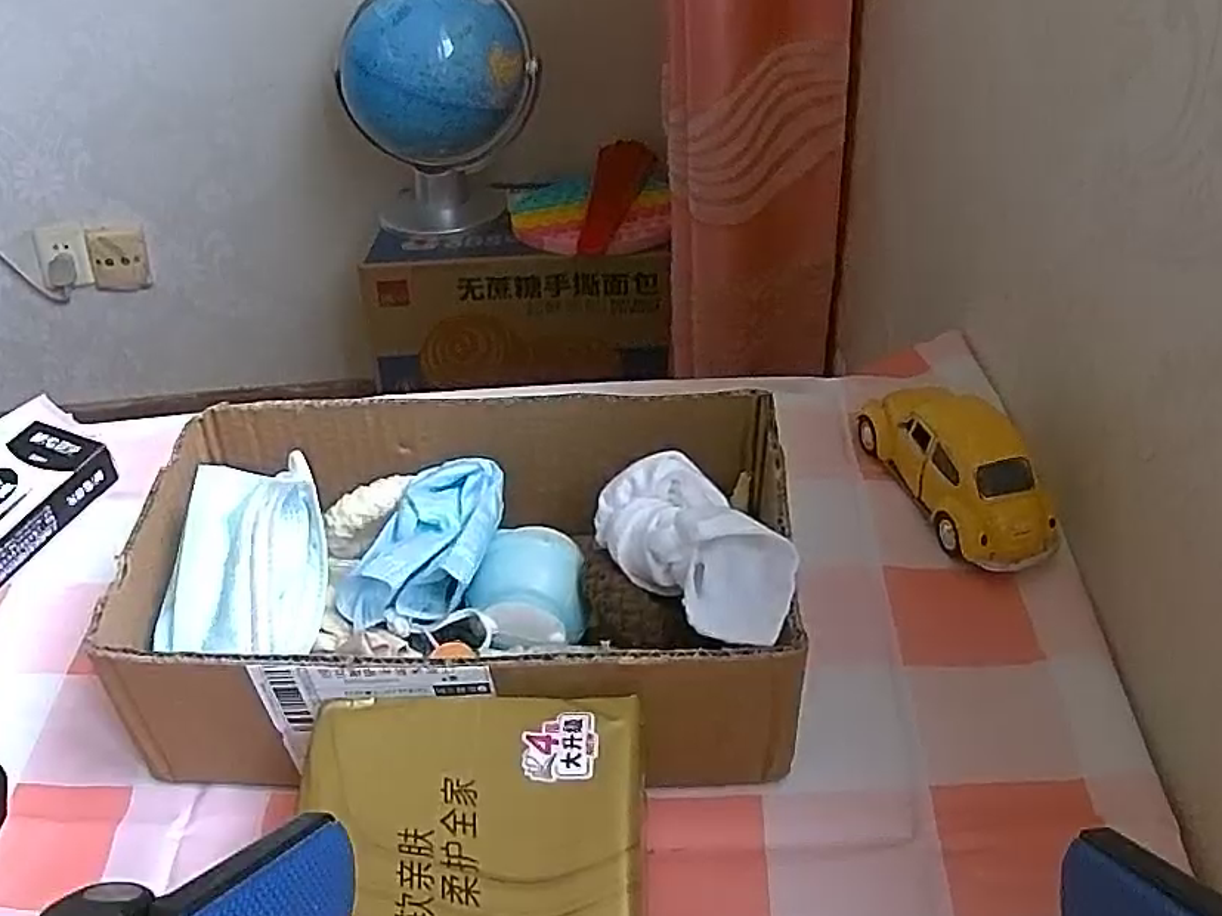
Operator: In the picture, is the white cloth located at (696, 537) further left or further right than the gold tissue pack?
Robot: Right.
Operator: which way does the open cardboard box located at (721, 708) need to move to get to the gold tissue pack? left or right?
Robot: Left.
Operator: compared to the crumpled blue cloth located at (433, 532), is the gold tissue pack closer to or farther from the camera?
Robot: Closer.
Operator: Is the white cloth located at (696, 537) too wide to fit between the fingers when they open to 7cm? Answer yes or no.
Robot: No.
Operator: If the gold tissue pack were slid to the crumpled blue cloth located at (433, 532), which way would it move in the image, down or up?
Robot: Up.
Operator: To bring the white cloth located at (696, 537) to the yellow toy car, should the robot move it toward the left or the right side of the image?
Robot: Right.
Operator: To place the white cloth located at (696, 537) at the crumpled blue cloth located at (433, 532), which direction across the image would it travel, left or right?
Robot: Left.
